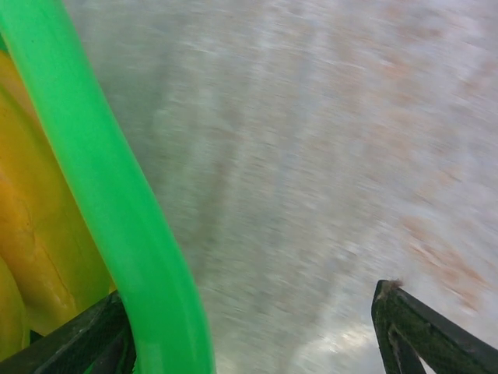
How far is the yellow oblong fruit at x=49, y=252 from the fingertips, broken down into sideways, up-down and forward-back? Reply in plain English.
About 55 millimetres to the left, 23 millimetres up and 8 millimetres back.
